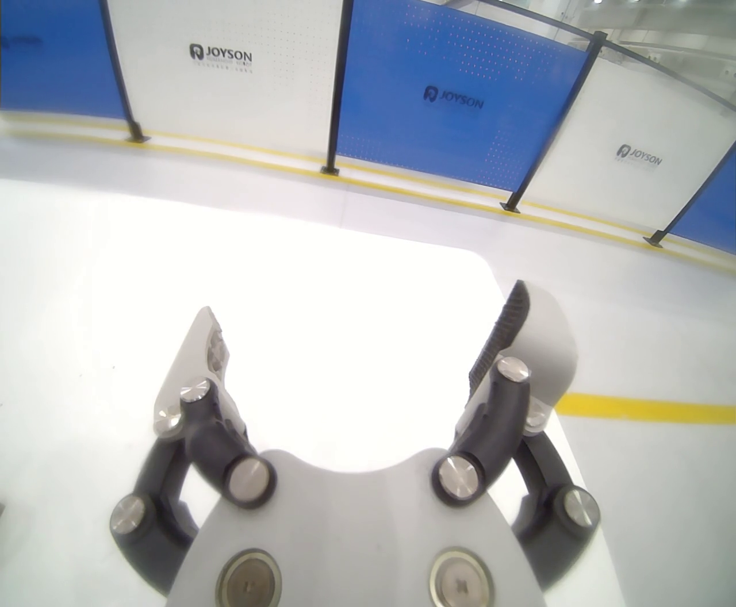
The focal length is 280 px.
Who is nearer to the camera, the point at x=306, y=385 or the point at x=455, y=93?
point at x=306, y=385

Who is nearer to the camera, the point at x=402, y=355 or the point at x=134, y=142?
point at x=402, y=355

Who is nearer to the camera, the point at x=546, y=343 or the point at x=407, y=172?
point at x=546, y=343

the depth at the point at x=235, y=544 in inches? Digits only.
1.9

